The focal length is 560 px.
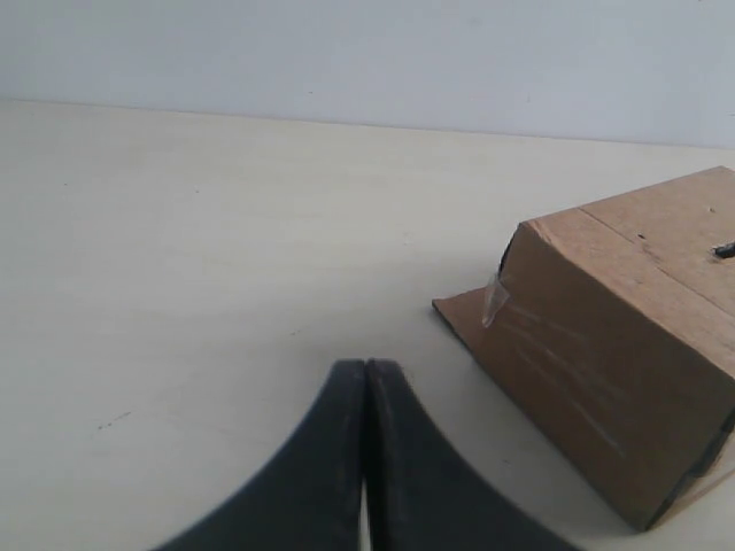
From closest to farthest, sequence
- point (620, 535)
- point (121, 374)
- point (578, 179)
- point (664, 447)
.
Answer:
point (664, 447), point (620, 535), point (121, 374), point (578, 179)

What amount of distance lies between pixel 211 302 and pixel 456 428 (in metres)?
0.18

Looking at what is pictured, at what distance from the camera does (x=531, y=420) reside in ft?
1.09

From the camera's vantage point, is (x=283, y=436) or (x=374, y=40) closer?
(x=283, y=436)

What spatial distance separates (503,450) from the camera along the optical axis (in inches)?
12.41

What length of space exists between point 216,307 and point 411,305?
0.14 m

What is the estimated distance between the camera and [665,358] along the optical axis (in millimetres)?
250

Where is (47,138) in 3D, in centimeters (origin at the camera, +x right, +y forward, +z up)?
(-31.9, 57.3, 11.2)

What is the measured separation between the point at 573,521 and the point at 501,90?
1.614 feet

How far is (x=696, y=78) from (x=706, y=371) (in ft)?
1.77

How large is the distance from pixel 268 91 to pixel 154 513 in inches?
19.09

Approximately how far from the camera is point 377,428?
9.0 centimetres

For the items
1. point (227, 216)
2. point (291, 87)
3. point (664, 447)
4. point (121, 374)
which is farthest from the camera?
point (291, 87)

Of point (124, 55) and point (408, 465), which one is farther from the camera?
point (124, 55)

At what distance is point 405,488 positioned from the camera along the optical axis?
2.83 inches

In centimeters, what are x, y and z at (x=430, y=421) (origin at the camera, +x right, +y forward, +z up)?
(1.0, 9.2, -2.8)

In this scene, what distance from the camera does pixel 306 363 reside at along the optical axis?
1.165 feet

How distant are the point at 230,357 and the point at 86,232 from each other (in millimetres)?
184

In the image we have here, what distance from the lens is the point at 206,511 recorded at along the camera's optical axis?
0.898 feet

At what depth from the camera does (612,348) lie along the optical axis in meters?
0.27

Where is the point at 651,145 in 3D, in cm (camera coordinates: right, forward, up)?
(34.7, 69.1, 12.7)

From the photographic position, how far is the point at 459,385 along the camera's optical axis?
35.1 centimetres

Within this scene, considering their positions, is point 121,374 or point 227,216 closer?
point 121,374
